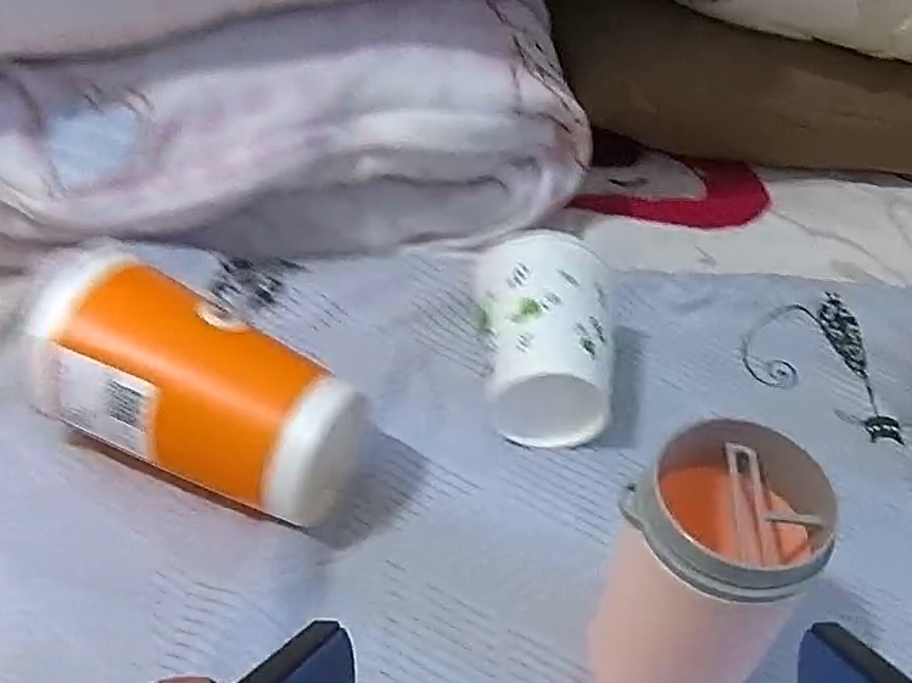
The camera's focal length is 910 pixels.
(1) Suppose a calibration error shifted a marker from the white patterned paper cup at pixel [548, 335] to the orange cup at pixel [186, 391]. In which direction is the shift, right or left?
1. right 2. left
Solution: 2
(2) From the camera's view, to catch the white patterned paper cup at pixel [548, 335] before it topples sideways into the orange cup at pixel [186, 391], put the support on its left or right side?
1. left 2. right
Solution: 1
